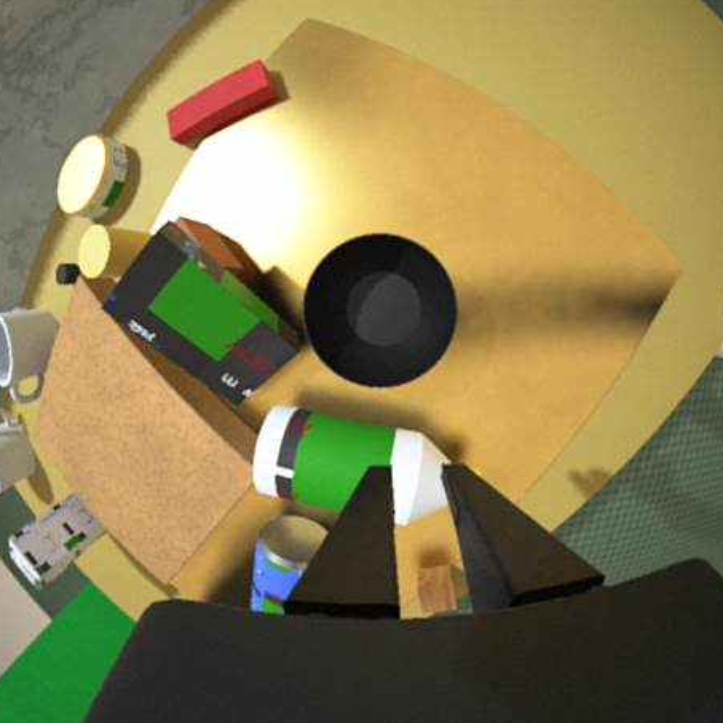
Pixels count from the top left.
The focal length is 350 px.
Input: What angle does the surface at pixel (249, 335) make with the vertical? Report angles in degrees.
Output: 56 deg
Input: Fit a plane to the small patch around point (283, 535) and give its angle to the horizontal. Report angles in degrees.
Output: 90 deg
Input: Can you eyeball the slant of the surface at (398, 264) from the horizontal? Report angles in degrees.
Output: 49 deg
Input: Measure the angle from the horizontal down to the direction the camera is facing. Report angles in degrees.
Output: 77 deg
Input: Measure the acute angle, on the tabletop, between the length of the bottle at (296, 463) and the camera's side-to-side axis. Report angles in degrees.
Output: 9 deg
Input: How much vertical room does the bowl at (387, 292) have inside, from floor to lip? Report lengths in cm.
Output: 4 cm
